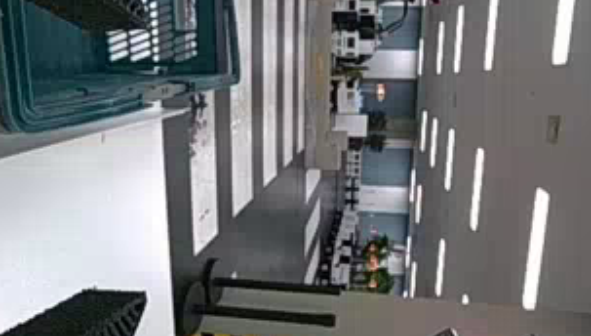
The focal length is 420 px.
Q: At what distance from the camera does the spot at pixel (510, 57) appear?
A: about 5.04 metres
Q: Find the depth of the crate seen at (125, 88).
A: about 0.28 metres
Q: Determine the distance from the spot at pixel (510, 57) to the crate seen at (125, 88).
A: about 5.64 metres
Q: Guess how far the spot at pixel (523, 194) is from the lens.
A: about 4.41 metres
Q: How much extra depth does the spot at pixel (393, 163) have over the spot at pixel (451, 200)?
A: about 3.04 metres
Q: If you stretched a string from the spot at pixel (523, 194) straight to the spot at pixel (322, 79), how long would it be?
A: about 3.90 metres
Q: Is the spot at pixel (313, 96) or is the spot at pixel (207, 278) the farther one from the camera?
A: the spot at pixel (313, 96)
